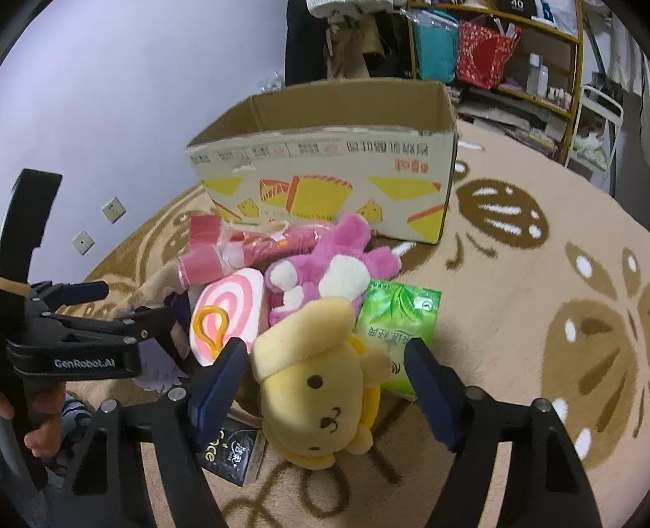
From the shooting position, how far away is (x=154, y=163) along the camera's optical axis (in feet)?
2.856

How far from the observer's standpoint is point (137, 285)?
28.4cm

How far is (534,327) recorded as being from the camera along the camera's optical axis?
156 mm

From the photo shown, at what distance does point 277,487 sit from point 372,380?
11.1 cm

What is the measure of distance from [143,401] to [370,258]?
241mm

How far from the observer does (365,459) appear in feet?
0.432

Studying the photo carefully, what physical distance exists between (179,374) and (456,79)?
45.72 inches

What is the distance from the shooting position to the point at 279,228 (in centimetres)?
20.9

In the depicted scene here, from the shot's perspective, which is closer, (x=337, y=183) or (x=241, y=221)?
(x=337, y=183)

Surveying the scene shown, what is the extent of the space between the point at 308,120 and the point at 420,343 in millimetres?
303

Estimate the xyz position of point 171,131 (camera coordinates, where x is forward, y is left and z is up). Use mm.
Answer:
(848, 646, 567)

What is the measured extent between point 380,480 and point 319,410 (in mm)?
84

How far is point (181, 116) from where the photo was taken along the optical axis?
33.22 inches

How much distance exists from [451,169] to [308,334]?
14.4 centimetres

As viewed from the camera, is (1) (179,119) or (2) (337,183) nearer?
(2) (337,183)

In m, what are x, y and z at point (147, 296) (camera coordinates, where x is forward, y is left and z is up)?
(0.246, 0.204, -0.035)

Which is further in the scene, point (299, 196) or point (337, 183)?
point (299, 196)

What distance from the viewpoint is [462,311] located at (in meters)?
0.183

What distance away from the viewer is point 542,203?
0.764ft

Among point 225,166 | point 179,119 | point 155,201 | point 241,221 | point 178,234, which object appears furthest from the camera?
point 155,201

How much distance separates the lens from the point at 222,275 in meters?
0.175

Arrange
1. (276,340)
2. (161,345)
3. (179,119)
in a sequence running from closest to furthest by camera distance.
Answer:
(276,340), (161,345), (179,119)

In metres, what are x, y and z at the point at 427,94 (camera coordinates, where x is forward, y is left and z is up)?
(0.222, -0.111, 0.185)
